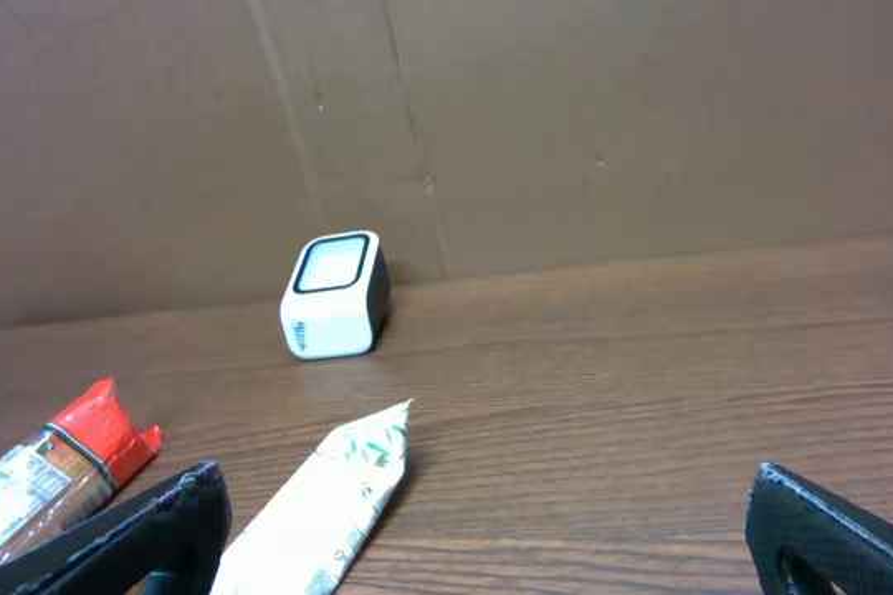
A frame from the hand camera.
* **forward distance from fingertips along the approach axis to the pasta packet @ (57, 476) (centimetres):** 20.4
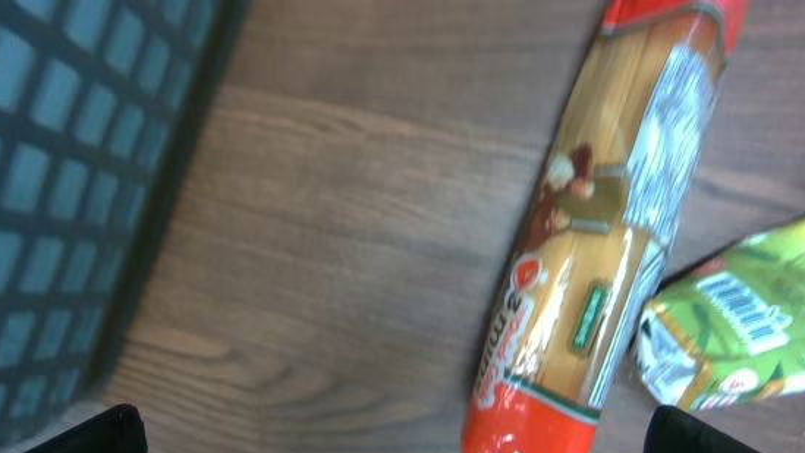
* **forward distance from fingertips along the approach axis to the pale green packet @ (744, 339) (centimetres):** 8.9
